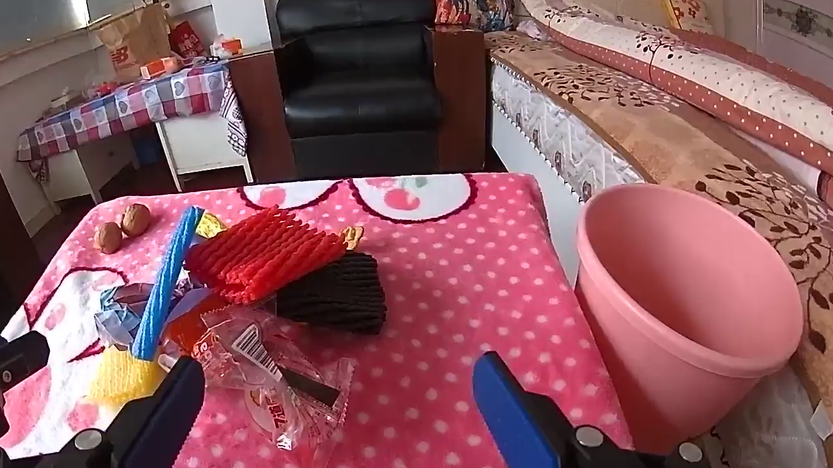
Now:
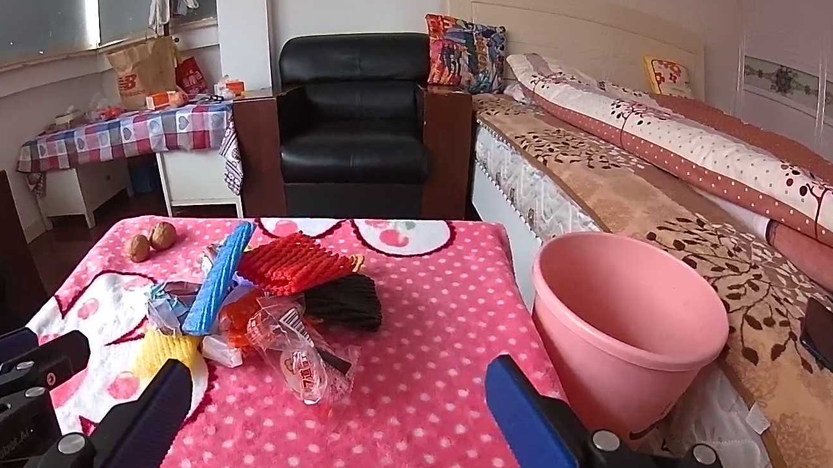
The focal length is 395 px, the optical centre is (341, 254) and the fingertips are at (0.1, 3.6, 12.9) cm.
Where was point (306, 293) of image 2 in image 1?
[277, 294]
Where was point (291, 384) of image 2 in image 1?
[260, 422]
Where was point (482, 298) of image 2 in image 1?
[515, 276]
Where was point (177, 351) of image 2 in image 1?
[132, 373]
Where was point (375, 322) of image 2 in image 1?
[374, 323]
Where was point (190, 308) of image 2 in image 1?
[140, 320]
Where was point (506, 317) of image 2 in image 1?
[547, 303]
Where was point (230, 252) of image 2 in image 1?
[174, 250]
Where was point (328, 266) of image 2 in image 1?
[306, 253]
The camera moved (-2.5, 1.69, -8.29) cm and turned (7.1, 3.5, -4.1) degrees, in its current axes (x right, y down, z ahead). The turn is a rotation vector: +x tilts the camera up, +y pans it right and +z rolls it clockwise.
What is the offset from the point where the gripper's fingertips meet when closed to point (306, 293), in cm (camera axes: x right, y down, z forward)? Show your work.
In image 1: (277, 294)
Lens distortion: small
With the camera's turn undone = (277, 294) rotated by (-7.1, -3.5, 4.1) degrees = (246, 339)
Disparity in x = 246 - 306 = -60 px
Pixels from centre = 246 - 341 = -95 px
Depth = (focal length * move right - pixels from centre * move ahead) / disparity = (395 * (-2.5) - (-95) * (-8.29)) / (-60) = (-987.5 - 787.55) / (-60) = -1775.05 / (-60) = 29.6 cm
Right of the camera = (x - centre x) * depth / focal length = (306 - 341) * 29.6 / 395 = -2.6 cm
Down from the camera = (y - centre y) * depth / focal length = (293 - 254) * 29.6 / 395 = 2.9 cm
From the fingertips = (right, down, depth) - fingertips = (-2.6, 2.9, 29.6) - (0.1, 3.6, 12.9) = (-2.7, -0.7, 16.7) cm
If I closed now, would that point be between the fingertips? no
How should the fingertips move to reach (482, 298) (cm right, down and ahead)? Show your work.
In image 1: (515, 276)
Lens distortion: small
With the camera's turn undone = (515, 276) rotated by (-7.1, -3.5, 4.1) degrees = (486, 336)
Disparity in y = 336 - 298 = 38 px
Pixels from centre = 336 - 254 = 82 px
Depth = (focal length * move down - pixels from centre * move ahead) / disparity = (395 * 1.69 - 82 * (-8.29)) / 38 = (667.55 - (-679.78)) / 38 = 1347.33 / 38 = 35.5 cm
Right of the camera: about 13.4 cm
Down from the camera: about 4.2 cm
From the fingertips = (right, down, depth) - fingertips = (13.4, 4.2, 35.5) - (0.1, 3.6, 12.9) = (13.3, 0.6, 22.6) cm
If I closed now, would that point be between the fingertips? no
